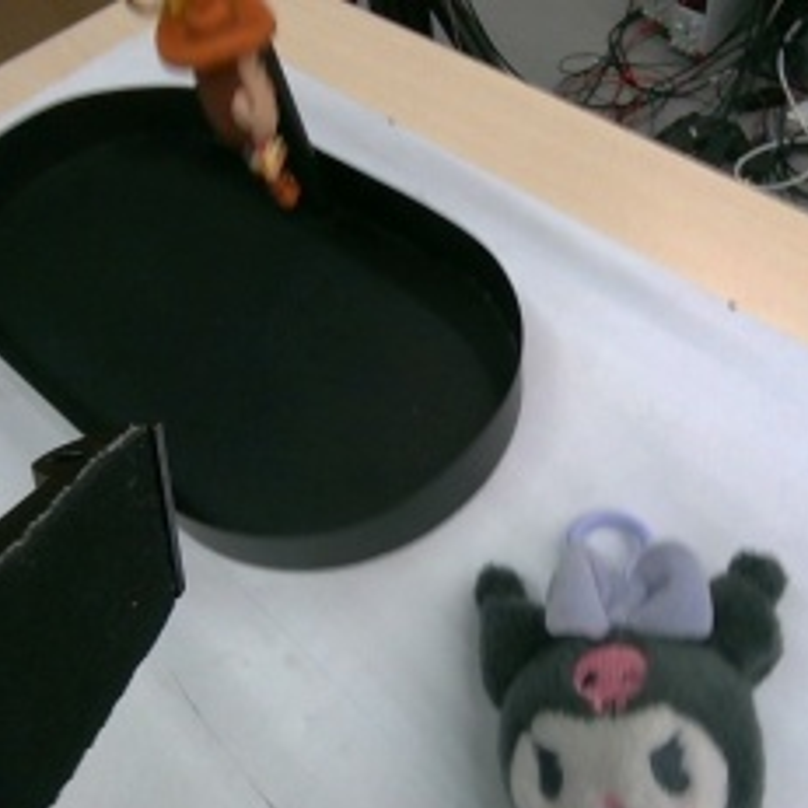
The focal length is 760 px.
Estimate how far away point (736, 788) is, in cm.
17.0
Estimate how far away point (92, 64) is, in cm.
44.9
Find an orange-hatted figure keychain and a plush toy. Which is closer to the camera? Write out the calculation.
Orange-hatted figure keychain: pixel (229, 71), depth ~ 22.9 cm
Plush toy: pixel (620, 673), depth ~ 18.4 cm
Comparison: 18.4 < 22.9
Answer: plush toy
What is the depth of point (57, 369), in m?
0.318
